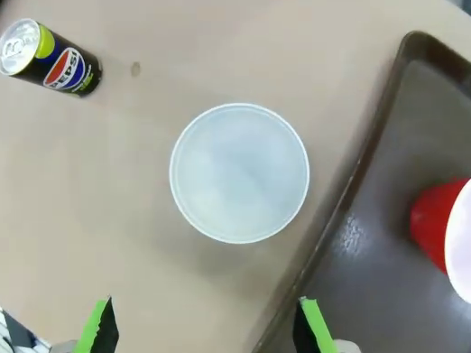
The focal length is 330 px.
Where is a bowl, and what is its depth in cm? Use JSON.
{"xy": [240, 171], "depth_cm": 29.9}
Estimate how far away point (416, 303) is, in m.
0.273
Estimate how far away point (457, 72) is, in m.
0.228
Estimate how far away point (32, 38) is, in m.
0.210
